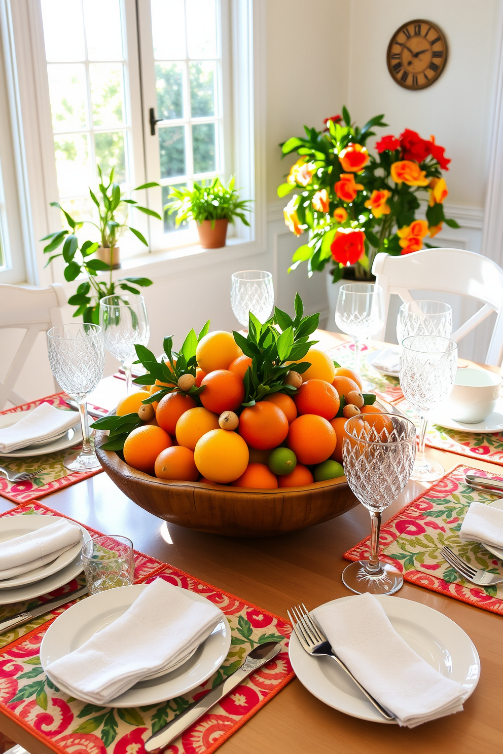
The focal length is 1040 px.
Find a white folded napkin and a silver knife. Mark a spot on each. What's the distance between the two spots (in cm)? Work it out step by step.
White folded napkin: pixel (136, 643), depth ≈ 121.3 cm
Silver knife: pixel (213, 696), depth ≈ 116.6 cm
Gap across the image ≈ 10.2 cm
Depth gap = 121.3 − 116.6 = 4.7 cm
Distance = √(gap across the image² + depth gap²) = √(10.2² + 4.7²) = 11.2 cm
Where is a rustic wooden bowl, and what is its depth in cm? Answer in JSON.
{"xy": [228, 501], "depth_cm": 135.1}
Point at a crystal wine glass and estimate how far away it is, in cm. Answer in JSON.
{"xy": [377, 487], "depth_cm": 129.6}
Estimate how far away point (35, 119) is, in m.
3.000
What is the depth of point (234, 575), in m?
1.393
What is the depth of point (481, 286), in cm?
241.9
